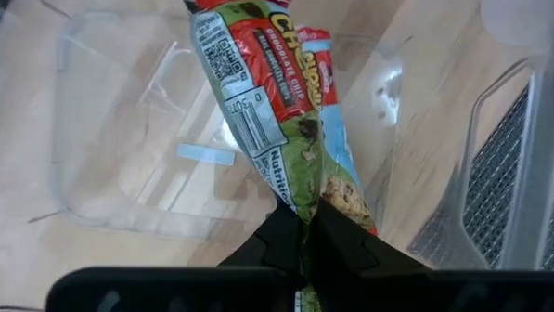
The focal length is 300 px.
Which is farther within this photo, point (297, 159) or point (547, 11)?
point (547, 11)

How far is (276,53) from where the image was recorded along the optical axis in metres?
0.084

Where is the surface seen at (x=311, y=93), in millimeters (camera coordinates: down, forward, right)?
(-19, 91, 10)

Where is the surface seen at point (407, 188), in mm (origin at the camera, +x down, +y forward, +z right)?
(22, 203, 89)

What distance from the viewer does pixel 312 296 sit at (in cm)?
8.6

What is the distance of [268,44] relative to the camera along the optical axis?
0.275ft

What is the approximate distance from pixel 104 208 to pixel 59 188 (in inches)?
1.36

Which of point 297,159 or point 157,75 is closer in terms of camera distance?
point 297,159

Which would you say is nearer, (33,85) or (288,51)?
(288,51)

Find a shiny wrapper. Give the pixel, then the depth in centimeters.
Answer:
(276, 110), 8.4 centimeters

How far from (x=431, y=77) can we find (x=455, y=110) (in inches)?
1.06

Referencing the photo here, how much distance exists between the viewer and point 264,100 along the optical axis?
0.084 meters

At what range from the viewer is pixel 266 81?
0.272ft

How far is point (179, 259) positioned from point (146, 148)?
0.266 ft

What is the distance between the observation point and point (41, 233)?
8.36 inches

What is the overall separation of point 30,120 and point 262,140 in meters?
0.207

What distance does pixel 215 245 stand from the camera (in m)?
0.208

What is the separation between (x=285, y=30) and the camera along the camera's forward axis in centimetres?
8.7
